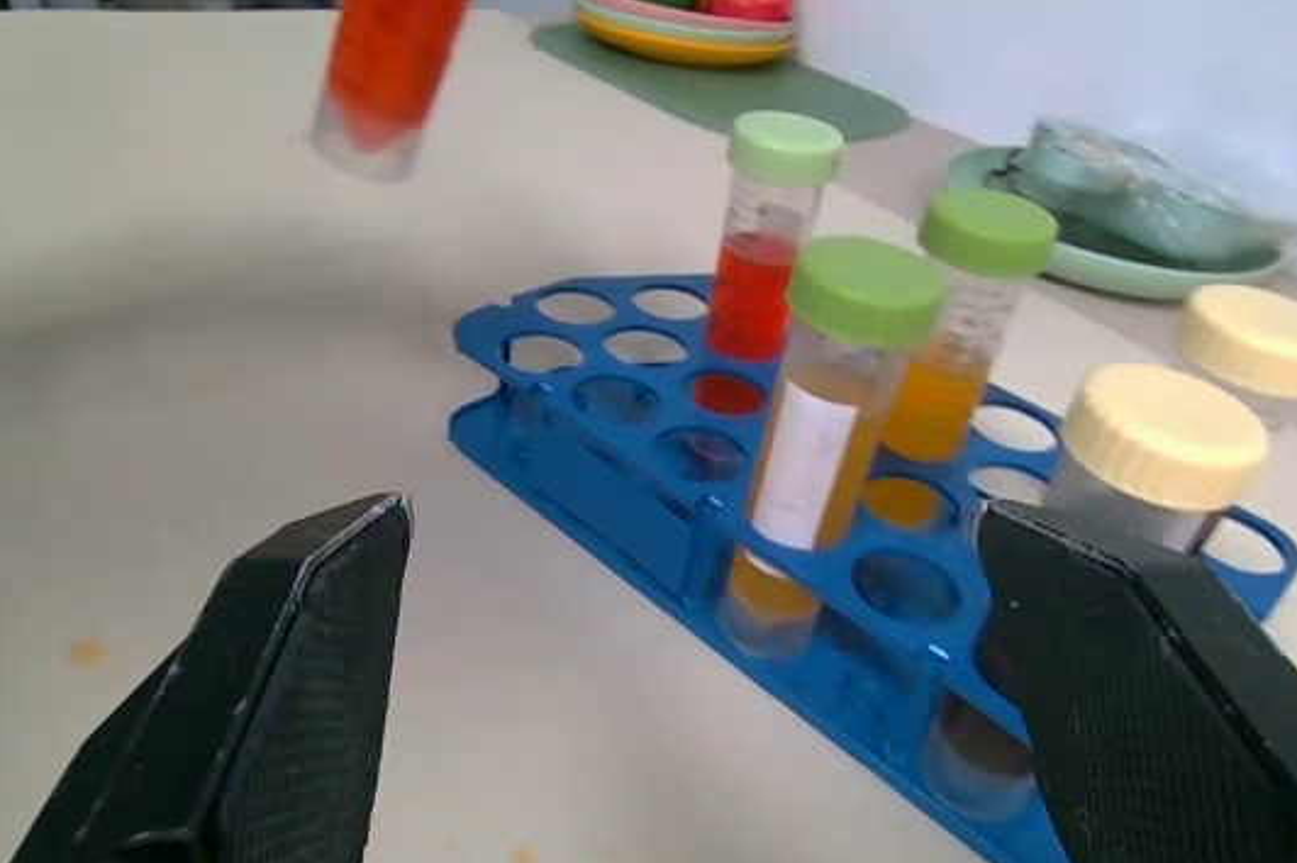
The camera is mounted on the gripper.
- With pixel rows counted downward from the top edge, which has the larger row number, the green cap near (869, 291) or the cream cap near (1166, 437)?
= the cream cap
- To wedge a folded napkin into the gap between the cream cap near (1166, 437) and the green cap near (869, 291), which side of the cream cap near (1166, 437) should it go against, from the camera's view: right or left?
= left
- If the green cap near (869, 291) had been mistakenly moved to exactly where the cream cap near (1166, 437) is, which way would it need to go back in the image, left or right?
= left
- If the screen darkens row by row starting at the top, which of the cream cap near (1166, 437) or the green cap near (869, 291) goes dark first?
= the green cap
